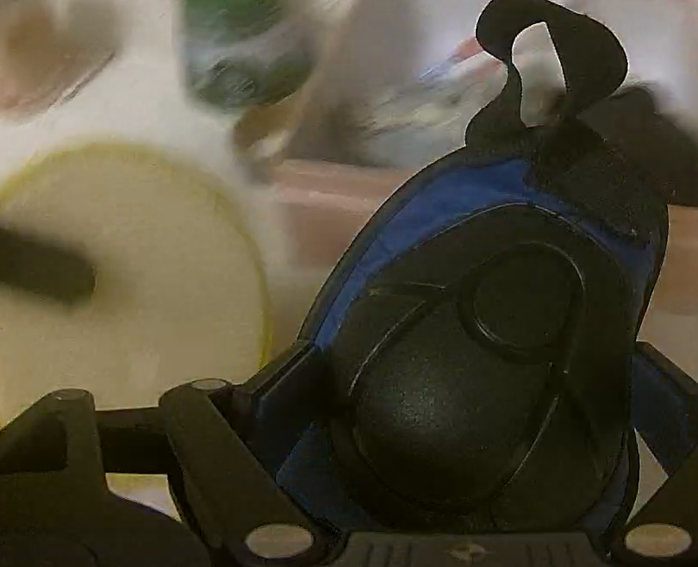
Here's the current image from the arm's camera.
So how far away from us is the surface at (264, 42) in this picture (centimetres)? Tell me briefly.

The camera depth at the surface at (264, 42) is 33.9 cm.

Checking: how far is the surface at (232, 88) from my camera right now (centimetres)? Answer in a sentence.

The camera is separated from the surface at (232, 88) by 34.6 cm.

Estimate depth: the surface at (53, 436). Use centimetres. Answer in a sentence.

The camera sees the surface at (53, 436) at a depth of 8.0 cm.

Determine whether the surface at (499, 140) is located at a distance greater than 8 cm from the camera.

Yes

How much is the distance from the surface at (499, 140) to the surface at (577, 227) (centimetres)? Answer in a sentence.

The surface at (577, 227) lies at a distance from the surface at (499, 140) of about 2.7 cm.

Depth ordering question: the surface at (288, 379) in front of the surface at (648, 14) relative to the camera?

Yes

